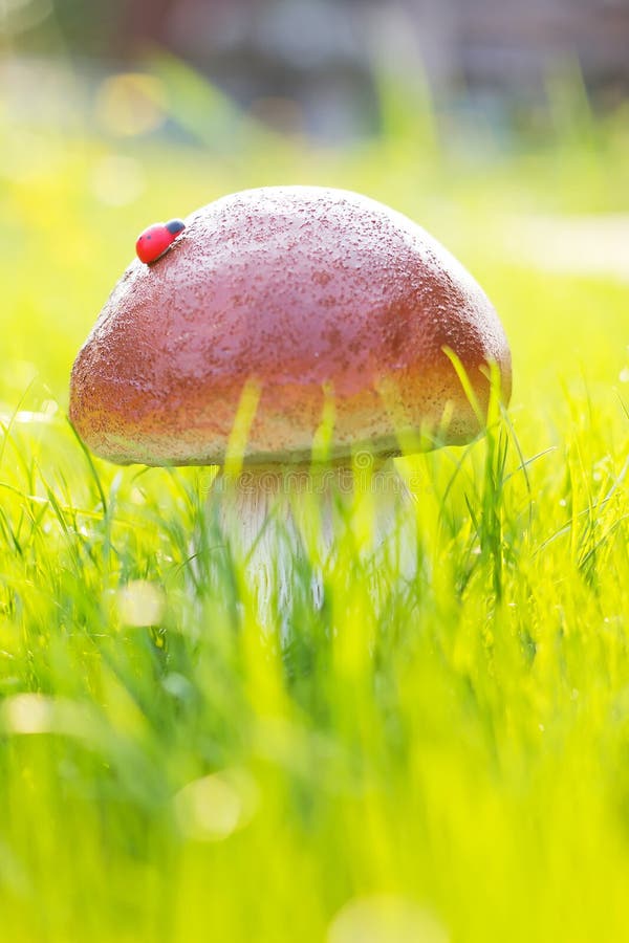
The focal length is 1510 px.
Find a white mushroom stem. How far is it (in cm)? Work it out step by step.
Location: (307, 514)
Edge pixels: (223, 529), (410, 496)
Apparent size = sqrt((410 - 223)^2 + (529 - 496)^2) = 190 px
Physical size ≈ 5.5 cm
Depth = focal length * physical size / apparent size = 1510 * 5.5 / 190 = 43.7 cm
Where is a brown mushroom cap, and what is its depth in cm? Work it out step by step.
Location: (287, 334)
Edge pixels: (73, 369), (489, 303)
Apparent size = sqrt((489 - 73)^2 + (369 - 303)^2) = 421 px
Physical size ≈ 11.4 cm
Depth = focal length * physical size / apparent size = 1510 * 11.4 / 421 = 40.9 cm
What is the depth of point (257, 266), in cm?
41.1
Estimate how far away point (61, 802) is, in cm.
34.8
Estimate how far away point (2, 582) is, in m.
0.43
